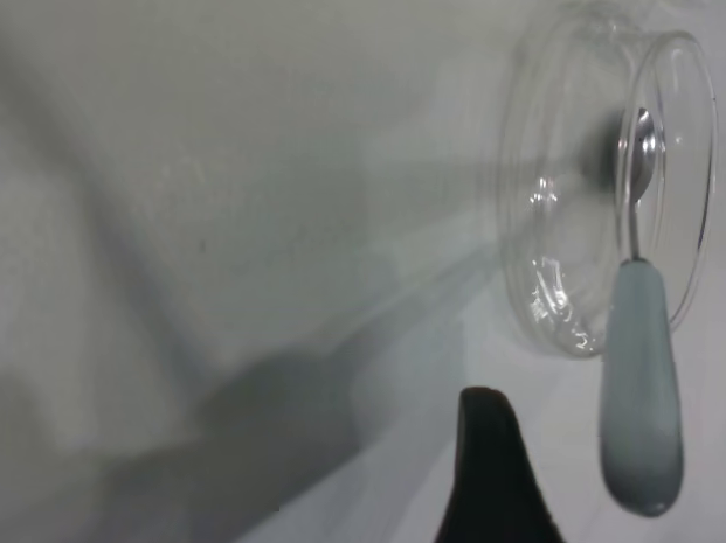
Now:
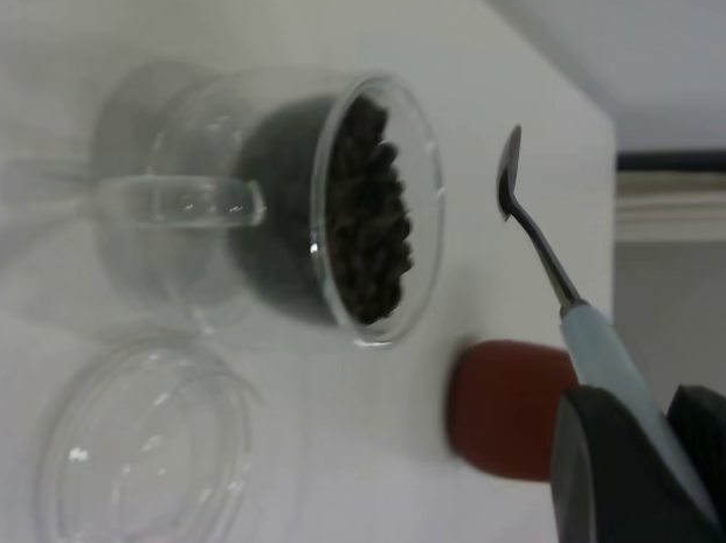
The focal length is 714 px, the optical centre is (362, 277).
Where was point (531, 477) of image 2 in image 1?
out of view
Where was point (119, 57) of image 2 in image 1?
out of view
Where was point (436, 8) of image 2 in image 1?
out of view
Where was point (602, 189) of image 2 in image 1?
out of view
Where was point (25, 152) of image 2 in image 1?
out of view
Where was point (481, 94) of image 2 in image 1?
out of view
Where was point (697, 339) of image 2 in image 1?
out of view
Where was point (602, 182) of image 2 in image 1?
out of view
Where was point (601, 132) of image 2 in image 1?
out of view
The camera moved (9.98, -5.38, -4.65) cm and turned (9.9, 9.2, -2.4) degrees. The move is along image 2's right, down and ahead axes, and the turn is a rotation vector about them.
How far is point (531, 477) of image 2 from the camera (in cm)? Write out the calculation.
Match in image 1: out of view, so can't triangulate
Depth by eye ≈ 44.2 cm
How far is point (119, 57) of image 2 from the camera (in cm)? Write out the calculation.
Match in image 1: out of view, so can't triangulate
Depth by eye ≈ 23.2 cm
